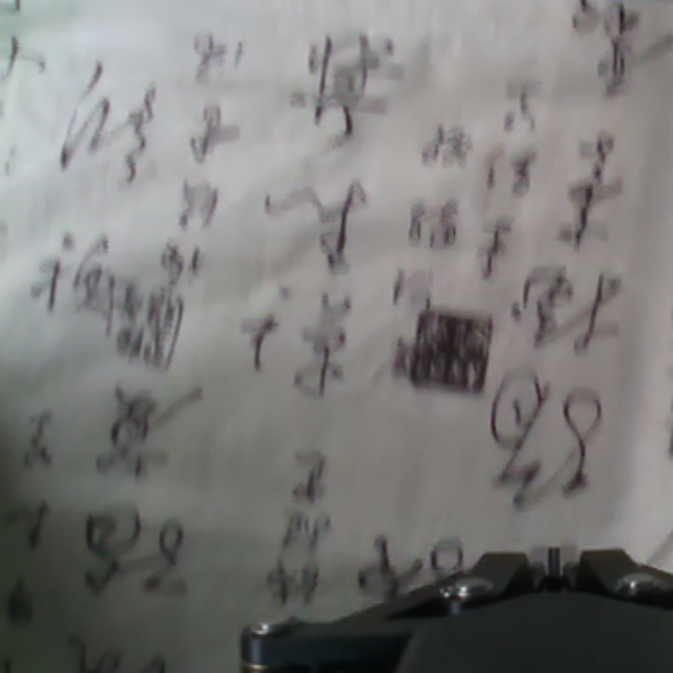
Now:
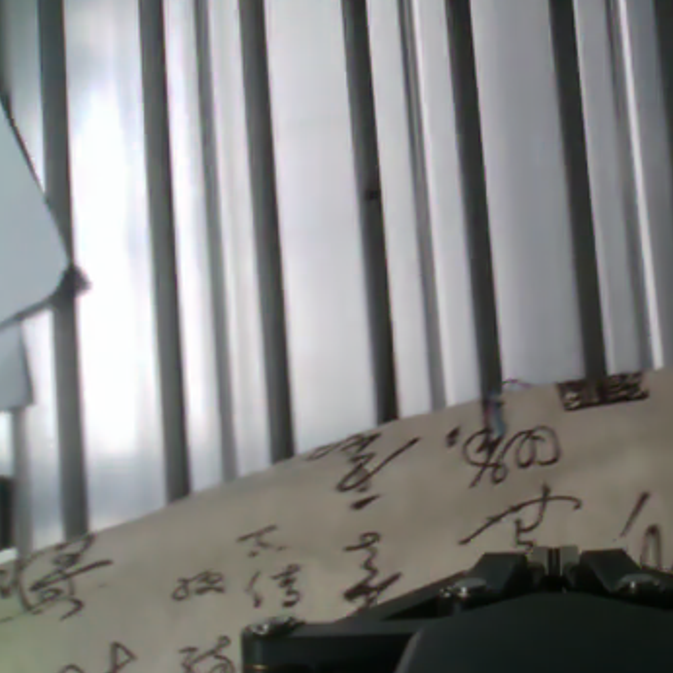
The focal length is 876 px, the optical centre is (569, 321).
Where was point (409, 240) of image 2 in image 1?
out of view
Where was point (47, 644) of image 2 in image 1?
out of view
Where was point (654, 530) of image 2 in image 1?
[102, 103]
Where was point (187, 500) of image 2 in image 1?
out of view
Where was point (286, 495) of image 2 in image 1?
out of view
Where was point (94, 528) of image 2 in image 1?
out of view
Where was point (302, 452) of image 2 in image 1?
out of view
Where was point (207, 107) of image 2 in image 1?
out of view
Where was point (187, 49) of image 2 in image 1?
out of view
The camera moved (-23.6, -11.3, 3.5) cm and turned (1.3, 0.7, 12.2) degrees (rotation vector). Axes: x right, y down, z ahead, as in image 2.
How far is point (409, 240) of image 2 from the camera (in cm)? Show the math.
Same point in image 1: out of view, so can't triangulate
Depth by eye ≈ 33.2 cm
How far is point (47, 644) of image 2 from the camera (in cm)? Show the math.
Same point in image 1: out of view, so can't triangulate
Depth by eye ≈ 31.9 cm
